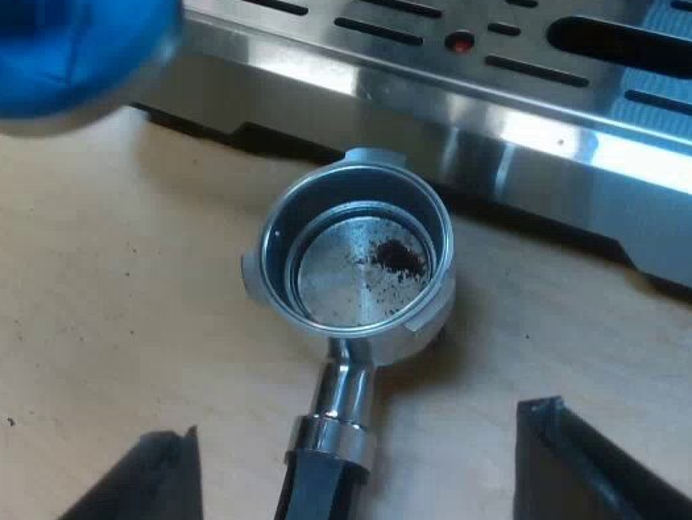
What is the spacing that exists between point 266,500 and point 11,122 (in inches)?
6.18

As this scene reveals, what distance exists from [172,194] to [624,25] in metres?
0.189

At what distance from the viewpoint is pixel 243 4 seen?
322mm

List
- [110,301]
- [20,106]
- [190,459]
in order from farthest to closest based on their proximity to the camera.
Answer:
[110,301]
[20,106]
[190,459]

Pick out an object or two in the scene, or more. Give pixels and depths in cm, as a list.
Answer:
- blue tamper [40, 34]: 14.8 cm

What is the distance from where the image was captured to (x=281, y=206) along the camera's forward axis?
247 mm

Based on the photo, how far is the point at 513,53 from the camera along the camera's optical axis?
284 millimetres

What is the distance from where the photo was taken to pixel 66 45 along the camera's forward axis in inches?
5.82

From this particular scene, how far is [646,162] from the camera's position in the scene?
25.2cm

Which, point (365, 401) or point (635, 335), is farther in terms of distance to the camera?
point (635, 335)

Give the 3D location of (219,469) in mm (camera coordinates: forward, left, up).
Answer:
(272, 43, -71)

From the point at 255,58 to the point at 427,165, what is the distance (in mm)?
78

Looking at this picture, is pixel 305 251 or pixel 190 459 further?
pixel 305 251

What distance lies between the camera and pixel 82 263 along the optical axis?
33.2cm

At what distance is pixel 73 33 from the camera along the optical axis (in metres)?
0.148

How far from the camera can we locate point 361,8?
0.310 meters

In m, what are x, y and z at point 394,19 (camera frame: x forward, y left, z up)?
(0.304, -0.018, 0.089)

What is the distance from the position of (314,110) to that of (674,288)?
0.476 feet
